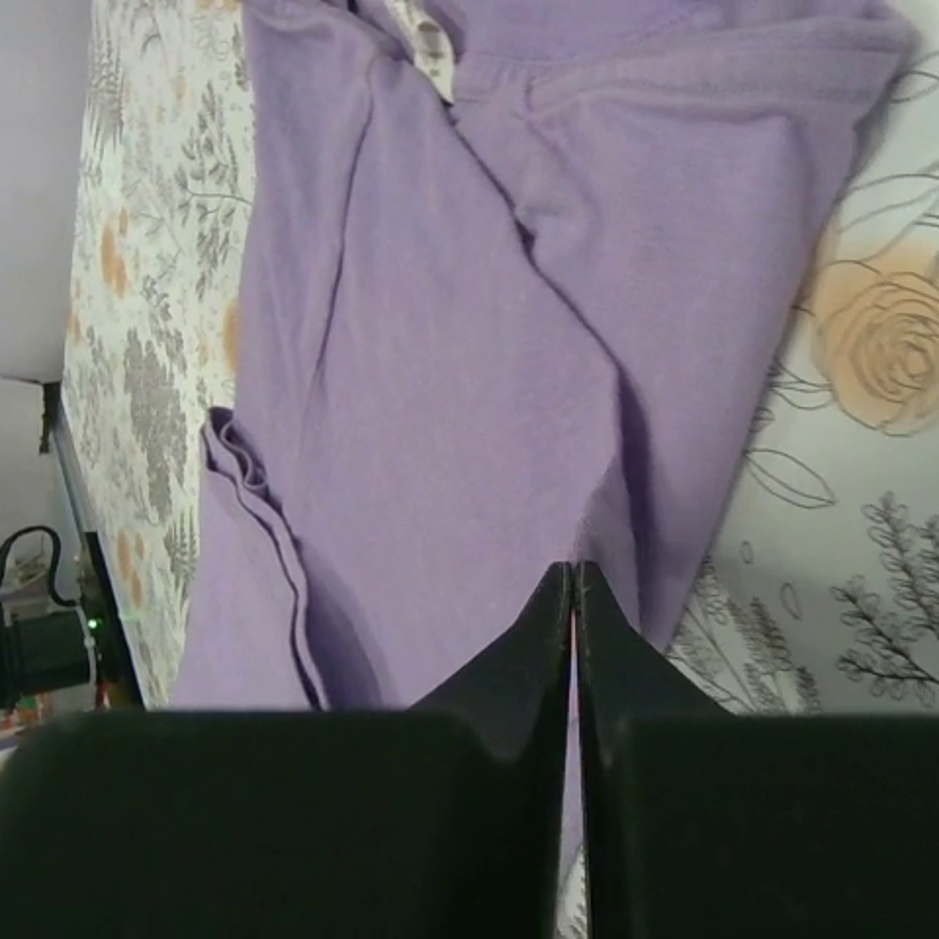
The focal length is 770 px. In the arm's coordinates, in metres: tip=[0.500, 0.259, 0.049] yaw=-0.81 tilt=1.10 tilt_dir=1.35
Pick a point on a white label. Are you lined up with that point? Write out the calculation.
White label: at (431, 44)
Spot straight below the gripper: (660, 564)
Offset right in the picture ≈ -0.076 m
Offset up in the picture ≈ 0.137 m
Picture right, in the arm's axes = (cos(yaw), sin(yaw)) = (cos(-0.81), sin(-0.81)) = (0.689, -0.724)
Picture up, in the arm's axes = (-sin(yaw), cos(yaw)) = (0.724, 0.689)
Move = offset right × picture right + offset up × picture up = -0.076 × (0.689, -0.724) + 0.137 × (0.724, 0.689) = (0.047, 0.149) m
Target = tip + move = (0.500, 0.259) + (0.047, 0.149) = (0.547, 0.408) m
Distance to move = √(0.047² + 0.149²) = 0.156 m
Lined up (within 0.02 m)? 0.156 ≥ 0.02, so no
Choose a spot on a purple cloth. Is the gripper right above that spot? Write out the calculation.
Purple cloth: at (517, 294)
Spot straight below the gripper: (660, 564)
Offset right in the picture ≈ -0.040 m
Offset up in the picture ≈ 0.063 m
Picture right, in the arm's axes = (cos(yaw), sin(yaw)) = (cos(-0.81), sin(-0.81)) = (0.689, -0.724)
Picture up, in the arm's axes = (-sin(yaw), cos(yaw)) = (0.724, 0.689)
Move = offset right × picture right + offset up × picture up = -0.040 × (0.689, -0.724) + 0.063 × (0.724, 0.689) = (0.018, 0.072) m
Target = tip + move = (0.500, 0.259) + (0.018, 0.072) = (0.518, 0.331) m
Distance to move = √(0.018² + 0.072²) = 0.074 m
Lined up (within 0.02 m)? 0.074 ≥ 0.02, so no
